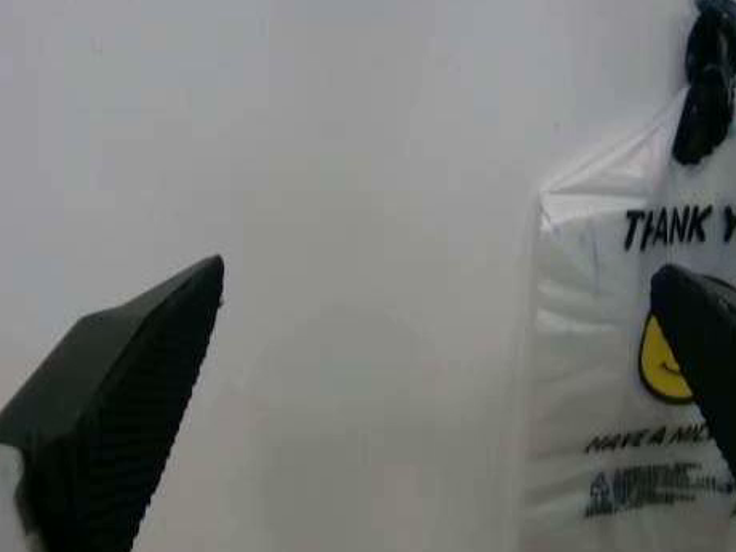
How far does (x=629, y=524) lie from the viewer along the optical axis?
1.581ft

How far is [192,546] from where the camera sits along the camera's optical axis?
457 mm

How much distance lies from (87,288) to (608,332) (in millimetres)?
422

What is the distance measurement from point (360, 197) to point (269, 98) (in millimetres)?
89

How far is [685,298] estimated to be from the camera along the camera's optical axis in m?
0.107

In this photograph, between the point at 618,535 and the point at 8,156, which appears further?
the point at 618,535

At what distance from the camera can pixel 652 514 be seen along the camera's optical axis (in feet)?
1.588

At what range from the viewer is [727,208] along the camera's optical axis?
1.432 feet

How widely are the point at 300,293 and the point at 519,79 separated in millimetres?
218

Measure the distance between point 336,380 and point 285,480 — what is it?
0.082 meters

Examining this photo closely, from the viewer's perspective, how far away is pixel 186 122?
0.393m

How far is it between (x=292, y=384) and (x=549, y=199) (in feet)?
0.794

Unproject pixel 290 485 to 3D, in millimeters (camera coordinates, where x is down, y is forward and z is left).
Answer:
(136, 454, 66)

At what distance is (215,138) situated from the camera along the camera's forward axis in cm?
39.7

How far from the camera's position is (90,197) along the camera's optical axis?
0.398 m

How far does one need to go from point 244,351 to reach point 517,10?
29.8 centimetres

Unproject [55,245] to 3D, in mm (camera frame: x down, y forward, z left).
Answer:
(-17, 402, 235)

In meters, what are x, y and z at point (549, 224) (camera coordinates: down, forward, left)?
(-0.031, 0.416, -0.149)

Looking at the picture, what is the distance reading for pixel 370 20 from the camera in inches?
15.34
